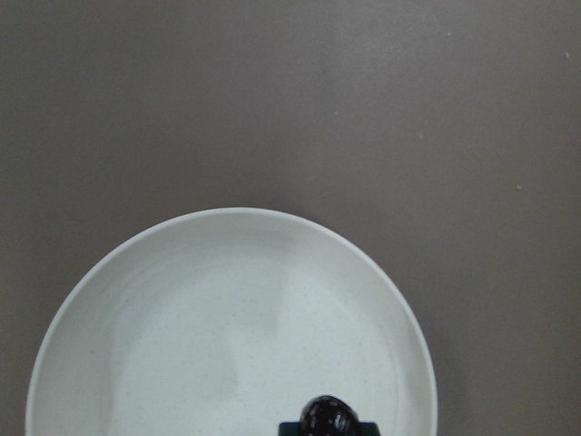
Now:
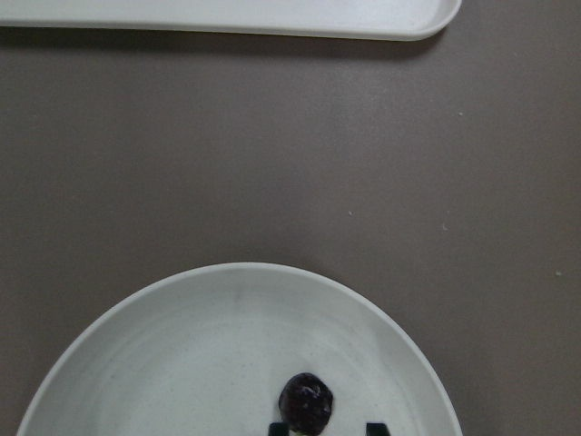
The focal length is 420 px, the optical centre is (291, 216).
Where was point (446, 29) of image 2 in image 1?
out of view
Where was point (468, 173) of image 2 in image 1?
[450, 88]
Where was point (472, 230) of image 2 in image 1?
[446, 140]
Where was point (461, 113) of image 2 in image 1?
[451, 33]
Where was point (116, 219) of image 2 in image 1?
[123, 94]
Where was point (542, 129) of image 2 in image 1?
[523, 56]
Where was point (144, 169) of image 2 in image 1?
[152, 52]
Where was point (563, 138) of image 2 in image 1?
[541, 66]
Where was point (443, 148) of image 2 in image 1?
[430, 63]
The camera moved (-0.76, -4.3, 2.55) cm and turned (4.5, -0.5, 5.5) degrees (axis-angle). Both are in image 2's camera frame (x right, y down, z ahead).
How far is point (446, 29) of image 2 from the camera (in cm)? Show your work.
Same point in image 1: out of view, so can't triangulate
Estimated depth: about 25.4 cm
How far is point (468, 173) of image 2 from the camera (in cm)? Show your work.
Same point in image 1: (450, 88)
Lens distortion: small
Corrected for the turn = (450, 88) rotated by (-4.5, 0.5, -5.5) degrees = (439, 108)
Shift in y = 108 - 173 = -65 px
Pixels from centre = 108 - 216 = -108 px
Depth = (focal length * move down - pixels from centre * move ahead) / shift = (420 * (-4.3) - (-108) * 2.55) / (-65) = (-1806 - (-275.4)) / (-65) = -1530.6 / (-65) = 23.5 cm
